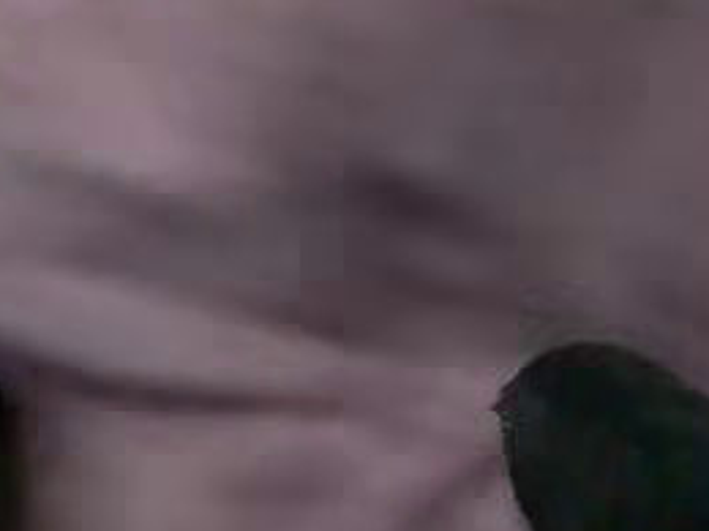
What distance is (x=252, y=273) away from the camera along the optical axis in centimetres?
9.0

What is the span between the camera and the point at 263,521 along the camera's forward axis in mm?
97

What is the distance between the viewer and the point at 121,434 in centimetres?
9.3

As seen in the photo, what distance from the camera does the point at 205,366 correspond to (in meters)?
0.091

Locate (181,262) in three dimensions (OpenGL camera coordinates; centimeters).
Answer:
(-1.4, 0.0, -8.8)

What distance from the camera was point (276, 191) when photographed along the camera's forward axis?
0.283 ft

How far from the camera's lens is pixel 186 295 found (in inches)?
3.53

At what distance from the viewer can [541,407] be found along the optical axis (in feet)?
0.320

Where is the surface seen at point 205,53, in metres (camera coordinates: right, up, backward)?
(-0.011, 0.015, -0.080)

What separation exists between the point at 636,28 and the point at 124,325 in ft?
0.147

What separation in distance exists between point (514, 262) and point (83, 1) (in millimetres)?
42

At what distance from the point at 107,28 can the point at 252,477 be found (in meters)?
0.041

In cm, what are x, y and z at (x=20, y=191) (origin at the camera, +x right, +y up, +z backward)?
(-2.5, 0.6, -8.2)

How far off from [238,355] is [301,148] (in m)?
0.019

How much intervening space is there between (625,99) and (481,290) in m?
0.020

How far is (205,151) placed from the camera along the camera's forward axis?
0.271ft

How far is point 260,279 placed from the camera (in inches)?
3.58

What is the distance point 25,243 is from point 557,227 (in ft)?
0.144
